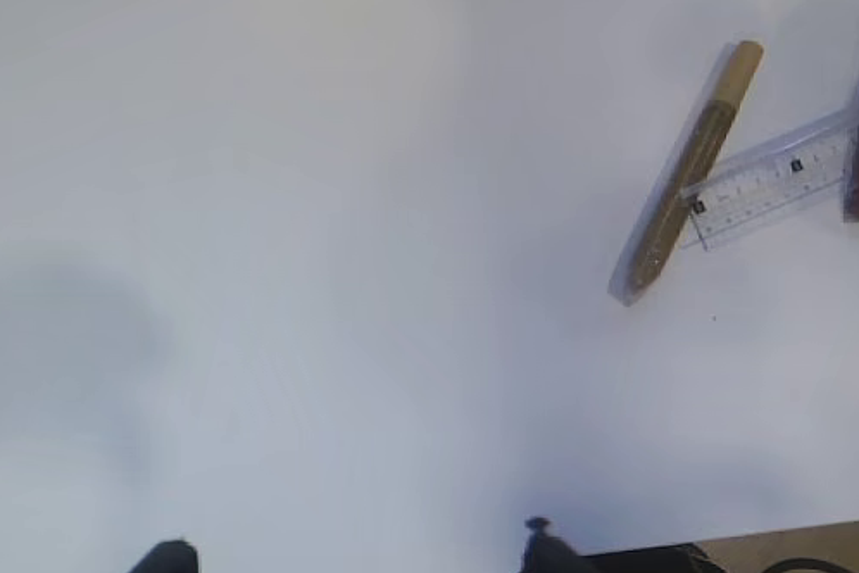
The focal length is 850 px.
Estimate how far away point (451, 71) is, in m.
0.377
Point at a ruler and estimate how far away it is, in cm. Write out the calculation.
Position in the image: (794, 171)
Edges: (774, 141), (802, 207)
Apparent size = √((802 - 774)² + (207 - 141)²) = 72 px
Physical size ≈ 3.3 cm
Distance from the camera = focal length × physical size / apparent size = 850 × 3.3 / 72 = 39.0 cm
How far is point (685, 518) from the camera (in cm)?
37.8
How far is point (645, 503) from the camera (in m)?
0.376
